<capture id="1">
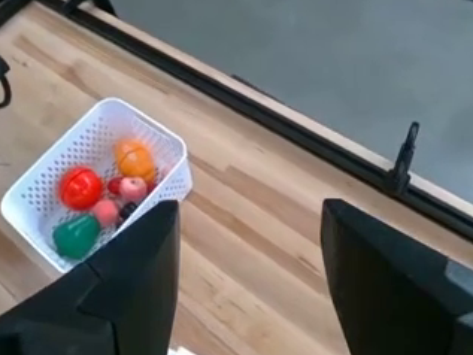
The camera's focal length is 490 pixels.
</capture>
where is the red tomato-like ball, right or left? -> left
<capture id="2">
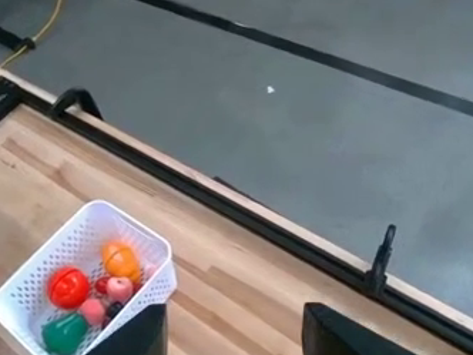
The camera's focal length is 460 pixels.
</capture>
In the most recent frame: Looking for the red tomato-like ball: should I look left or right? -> left
